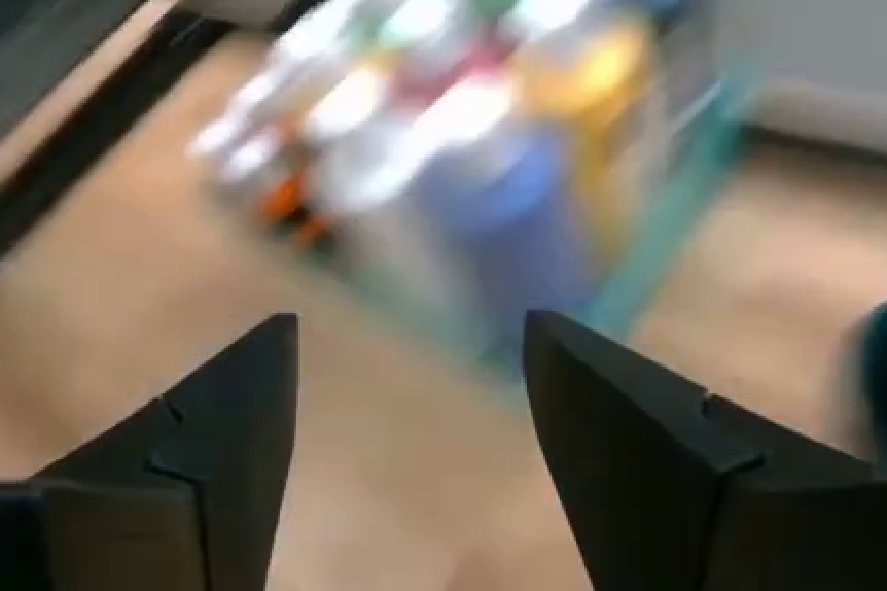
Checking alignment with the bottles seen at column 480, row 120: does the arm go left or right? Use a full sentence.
With the gripper as reference, the bottles seen at column 480, row 120 sits to the right.
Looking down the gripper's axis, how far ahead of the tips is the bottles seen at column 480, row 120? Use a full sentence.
For the fingertips to be even with the bottles seen at column 480, row 120, the arm must advance 4 in.
